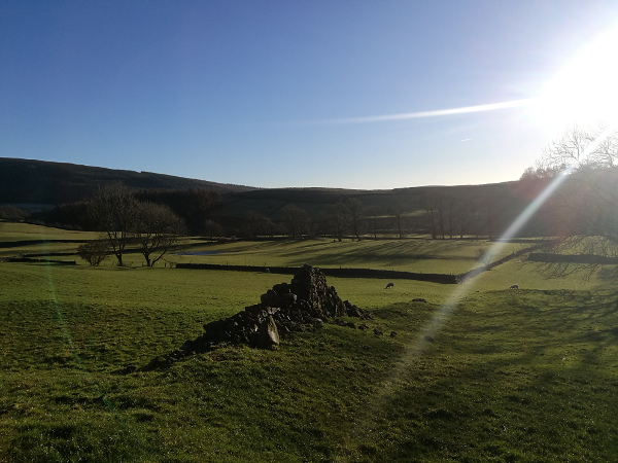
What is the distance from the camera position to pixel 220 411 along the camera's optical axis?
1084cm

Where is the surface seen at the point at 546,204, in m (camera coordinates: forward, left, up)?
(33.59, -20.18, 2.32)

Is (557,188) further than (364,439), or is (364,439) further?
(557,188)

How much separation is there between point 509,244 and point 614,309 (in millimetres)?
55917

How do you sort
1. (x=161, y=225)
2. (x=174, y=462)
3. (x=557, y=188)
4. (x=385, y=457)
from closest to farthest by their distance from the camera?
(x=174, y=462), (x=385, y=457), (x=557, y=188), (x=161, y=225)

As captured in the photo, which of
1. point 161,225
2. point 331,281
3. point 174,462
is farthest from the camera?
point 161,225

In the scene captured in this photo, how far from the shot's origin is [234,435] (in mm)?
9812

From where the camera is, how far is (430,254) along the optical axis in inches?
2837

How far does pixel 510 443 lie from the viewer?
1096 cm

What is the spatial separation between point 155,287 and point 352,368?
2840 cm

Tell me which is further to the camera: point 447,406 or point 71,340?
point 71,340

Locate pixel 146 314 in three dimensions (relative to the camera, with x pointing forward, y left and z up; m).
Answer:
(24.62, 10.11, -5.17)

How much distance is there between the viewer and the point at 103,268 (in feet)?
181

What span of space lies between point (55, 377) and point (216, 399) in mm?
6251

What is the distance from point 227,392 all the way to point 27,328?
50.5 feet

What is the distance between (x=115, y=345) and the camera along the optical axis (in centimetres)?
1850

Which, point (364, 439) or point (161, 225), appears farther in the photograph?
point (161, 225)

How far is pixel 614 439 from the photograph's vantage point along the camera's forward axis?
1130 cm

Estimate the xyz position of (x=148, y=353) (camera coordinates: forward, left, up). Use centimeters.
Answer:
(1719, 696, -531)

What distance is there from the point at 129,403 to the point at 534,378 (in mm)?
14713

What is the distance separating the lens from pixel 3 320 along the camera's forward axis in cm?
2217

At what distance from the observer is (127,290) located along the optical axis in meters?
35.0

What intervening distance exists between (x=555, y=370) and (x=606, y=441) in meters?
5.65
